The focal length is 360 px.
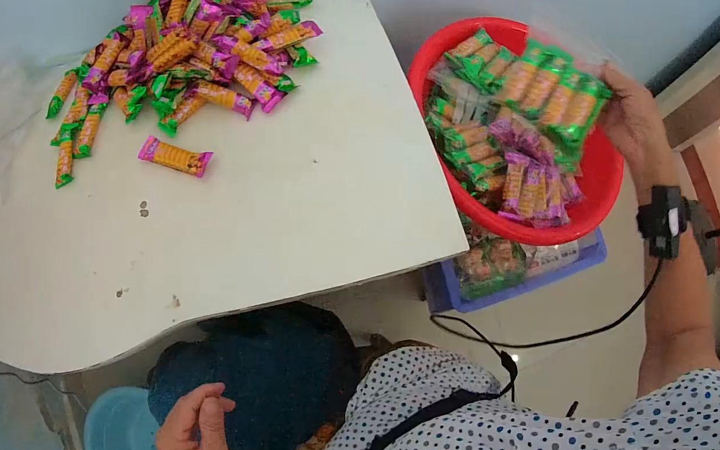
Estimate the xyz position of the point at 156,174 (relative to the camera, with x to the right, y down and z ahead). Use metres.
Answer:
(-0.231, -0.057, 0.353)

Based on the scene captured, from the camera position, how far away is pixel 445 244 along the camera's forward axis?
0.36 m

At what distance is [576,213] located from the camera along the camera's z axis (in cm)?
45.7

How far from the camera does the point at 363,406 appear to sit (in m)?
0.39

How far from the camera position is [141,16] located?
0.31 metres

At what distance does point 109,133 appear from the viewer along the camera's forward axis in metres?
0.36

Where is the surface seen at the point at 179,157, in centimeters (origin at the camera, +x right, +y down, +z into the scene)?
(-19.5, -7.3, 34.4)

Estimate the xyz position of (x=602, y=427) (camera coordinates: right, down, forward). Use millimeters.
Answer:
(165, 138, 170)

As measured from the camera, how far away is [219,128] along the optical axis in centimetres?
37.6

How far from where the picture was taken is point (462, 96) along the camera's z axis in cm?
49.1

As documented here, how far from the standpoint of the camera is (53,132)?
347 millimetres

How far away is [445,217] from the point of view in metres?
0.37

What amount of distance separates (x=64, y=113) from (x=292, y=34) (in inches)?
13.56
